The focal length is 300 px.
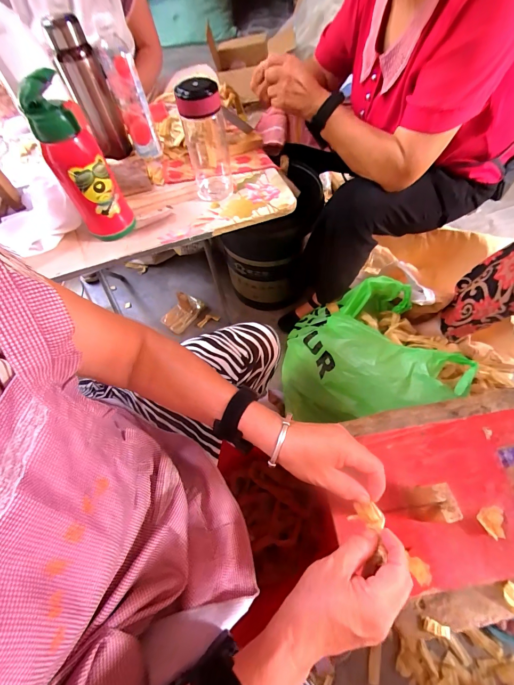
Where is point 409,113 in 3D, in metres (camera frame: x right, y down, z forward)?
(0.292, -0.438, 0.567)

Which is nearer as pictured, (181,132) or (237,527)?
(237,527)

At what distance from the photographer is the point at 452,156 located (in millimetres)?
682

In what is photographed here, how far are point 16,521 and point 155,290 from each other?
1.025 metres

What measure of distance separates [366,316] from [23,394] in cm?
73.4

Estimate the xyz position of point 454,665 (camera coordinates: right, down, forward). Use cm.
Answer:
(37.9, 62.3, 57.2)

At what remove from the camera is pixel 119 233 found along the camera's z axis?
1.790 ft

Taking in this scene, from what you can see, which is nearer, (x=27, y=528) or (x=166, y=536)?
(x=27, y=528)

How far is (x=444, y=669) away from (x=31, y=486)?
83.1cm

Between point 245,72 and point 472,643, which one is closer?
point 472,643

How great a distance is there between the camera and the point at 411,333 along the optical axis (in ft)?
2.620

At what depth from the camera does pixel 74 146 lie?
0.442 m

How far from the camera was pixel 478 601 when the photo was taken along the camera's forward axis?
0.314m

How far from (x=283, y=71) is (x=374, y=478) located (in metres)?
0.773

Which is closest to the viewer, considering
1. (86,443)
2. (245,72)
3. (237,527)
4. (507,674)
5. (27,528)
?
(27,528)

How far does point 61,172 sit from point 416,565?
0.705m

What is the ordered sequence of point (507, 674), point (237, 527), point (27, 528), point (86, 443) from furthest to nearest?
point (507, 674) → point (237, 527) → point (86, 443) → point (27, 528)

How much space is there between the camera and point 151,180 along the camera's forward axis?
0.639m

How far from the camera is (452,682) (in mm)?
570

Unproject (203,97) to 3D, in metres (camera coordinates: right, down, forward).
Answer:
(-0.084, -0.388, 0.469)

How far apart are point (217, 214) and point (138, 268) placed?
747mm

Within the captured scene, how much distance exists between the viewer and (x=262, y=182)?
61.6cm

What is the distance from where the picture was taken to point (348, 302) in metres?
0.789
